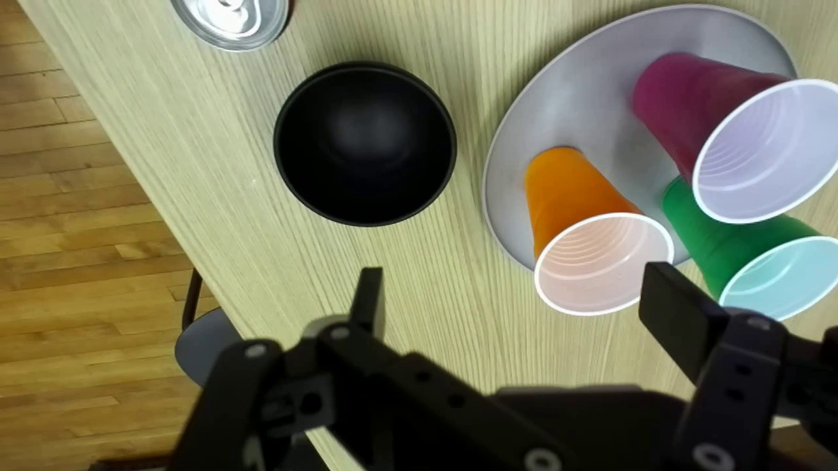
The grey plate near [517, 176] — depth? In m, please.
Approx. 0.41 m.
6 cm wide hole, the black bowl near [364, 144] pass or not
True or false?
False.
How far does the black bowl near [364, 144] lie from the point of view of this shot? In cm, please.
Approx. 37 cm.
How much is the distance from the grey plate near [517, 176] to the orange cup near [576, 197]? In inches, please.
Approx. 4 in.
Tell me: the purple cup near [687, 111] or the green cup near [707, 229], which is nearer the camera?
The purple cup.
